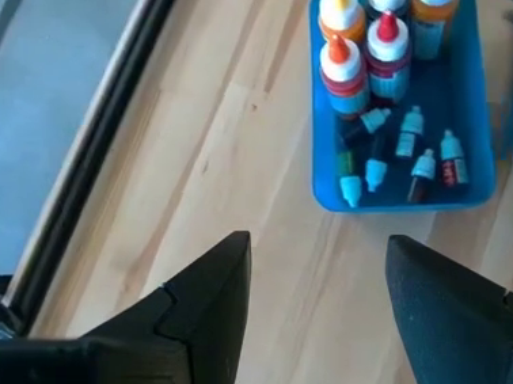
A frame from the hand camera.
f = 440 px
* **jaw tip to the blue tub at 448,80 distance:** 31.9 cm
